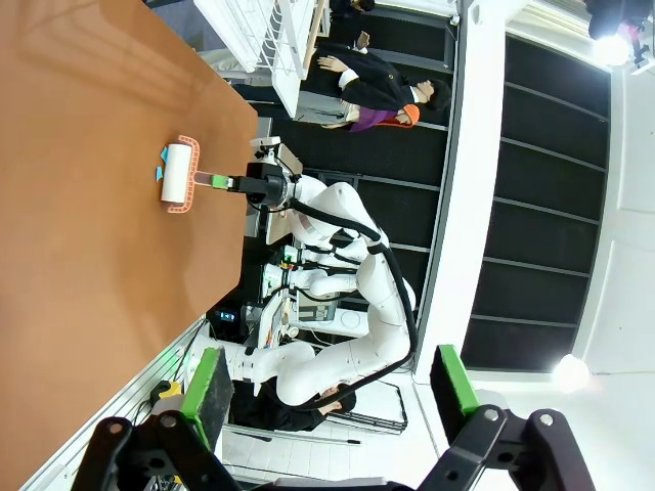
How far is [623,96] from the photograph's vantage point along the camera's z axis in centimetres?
306.7

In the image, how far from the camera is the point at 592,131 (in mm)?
3463

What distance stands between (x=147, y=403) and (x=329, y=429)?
2614mm

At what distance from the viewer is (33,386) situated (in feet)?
0.982

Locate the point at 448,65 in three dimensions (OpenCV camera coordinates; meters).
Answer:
(1.356, -2.065, 3.639)

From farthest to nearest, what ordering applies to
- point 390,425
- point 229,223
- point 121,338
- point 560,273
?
1. point 560,273
2. point 390,425
3. point 229,223
4. point 121,338

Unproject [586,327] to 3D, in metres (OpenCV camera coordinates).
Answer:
(3.151, 0.933, 3.666)

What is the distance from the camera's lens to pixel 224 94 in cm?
82.5

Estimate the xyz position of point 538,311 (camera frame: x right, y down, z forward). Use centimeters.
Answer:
(251.4, 71.9, 388.2)

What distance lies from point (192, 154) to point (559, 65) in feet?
14.789

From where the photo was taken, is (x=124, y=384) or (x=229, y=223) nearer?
(x=124, y=384)

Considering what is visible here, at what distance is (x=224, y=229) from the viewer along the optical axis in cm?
100.7

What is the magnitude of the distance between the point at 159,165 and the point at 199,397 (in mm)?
556

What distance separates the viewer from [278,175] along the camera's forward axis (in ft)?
2.504

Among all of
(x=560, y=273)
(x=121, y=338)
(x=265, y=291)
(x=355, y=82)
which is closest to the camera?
(x=121, y=338)

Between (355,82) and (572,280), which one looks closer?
(355,82)

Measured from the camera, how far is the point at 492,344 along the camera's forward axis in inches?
157.19

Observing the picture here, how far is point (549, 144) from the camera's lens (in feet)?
11.664

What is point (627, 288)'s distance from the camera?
9.763 ft

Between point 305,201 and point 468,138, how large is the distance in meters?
3.257

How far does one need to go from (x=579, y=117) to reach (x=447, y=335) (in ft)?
9.941

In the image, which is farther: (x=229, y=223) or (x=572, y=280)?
(x=572, y=280)

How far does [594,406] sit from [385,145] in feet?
12.266
